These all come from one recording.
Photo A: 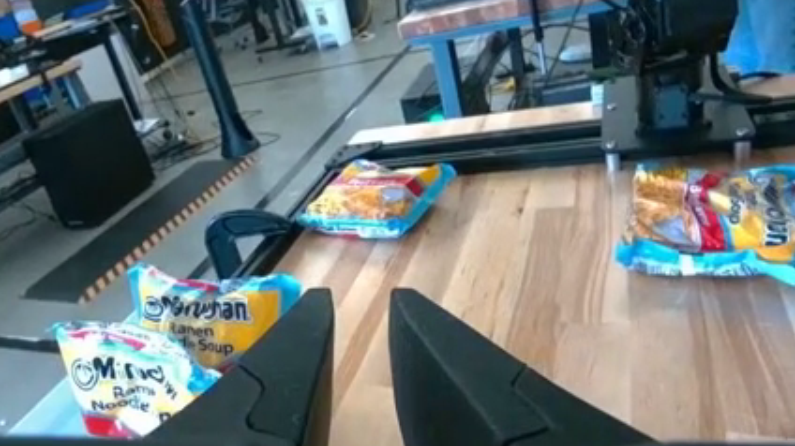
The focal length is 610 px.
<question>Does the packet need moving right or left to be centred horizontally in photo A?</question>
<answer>Left</answer>
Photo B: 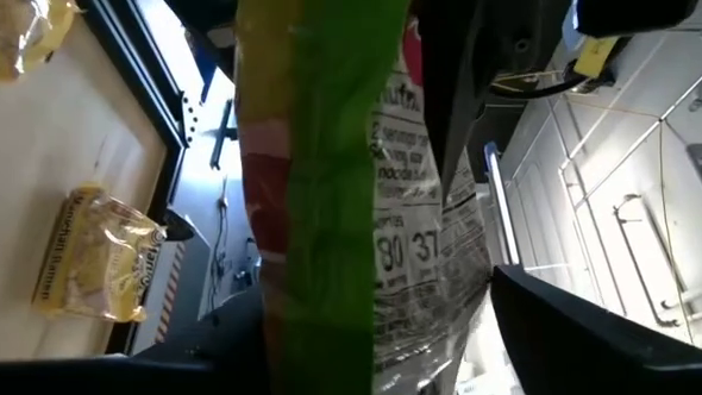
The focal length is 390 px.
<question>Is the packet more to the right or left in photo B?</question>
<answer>Left</answer>
